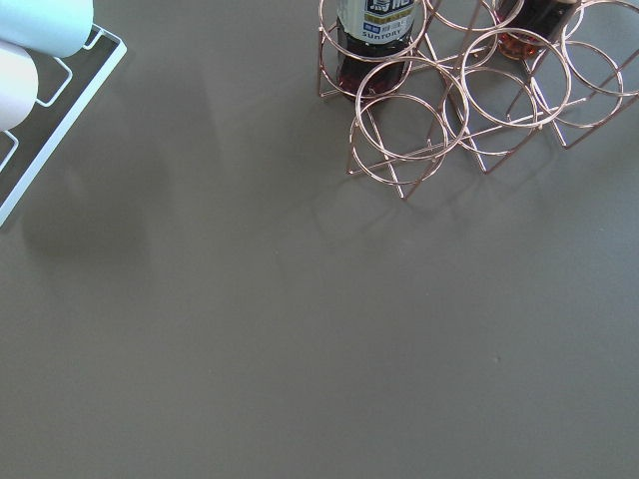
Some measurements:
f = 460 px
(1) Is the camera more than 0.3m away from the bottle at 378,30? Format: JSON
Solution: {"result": true}
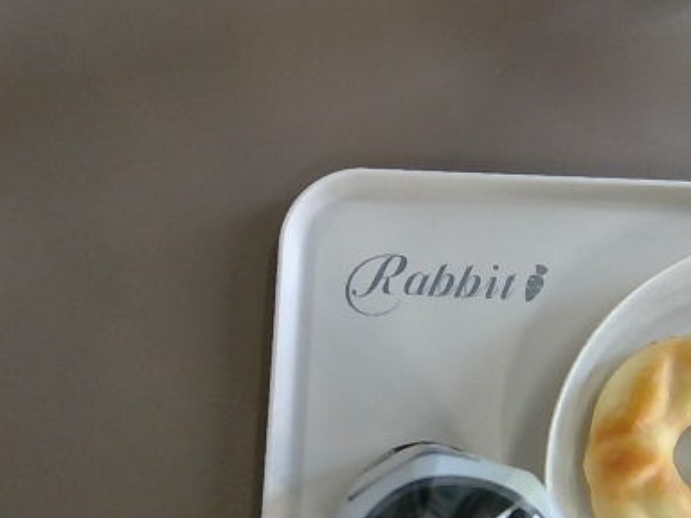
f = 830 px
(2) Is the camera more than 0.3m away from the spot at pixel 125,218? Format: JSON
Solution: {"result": true}
